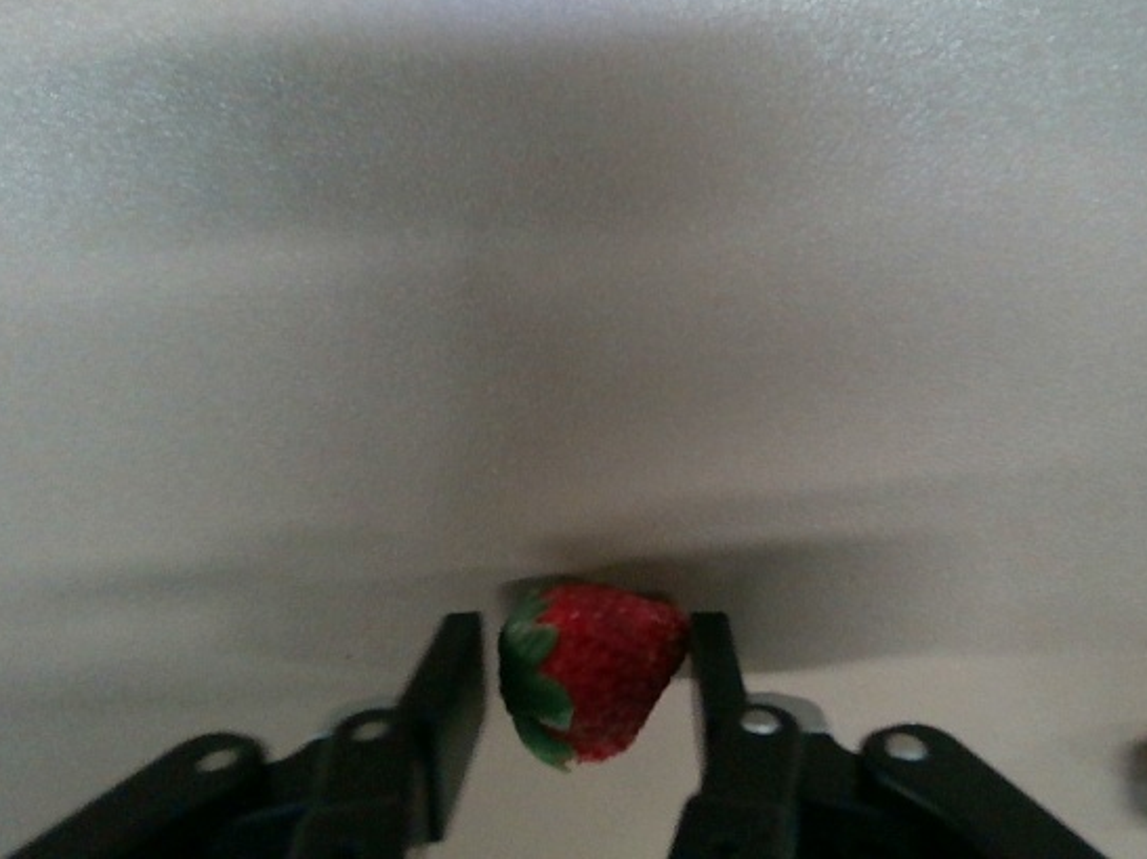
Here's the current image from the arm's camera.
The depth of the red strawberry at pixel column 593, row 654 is 14.1 centimeters.
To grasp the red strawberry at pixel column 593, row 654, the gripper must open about 3.0 centimeters.
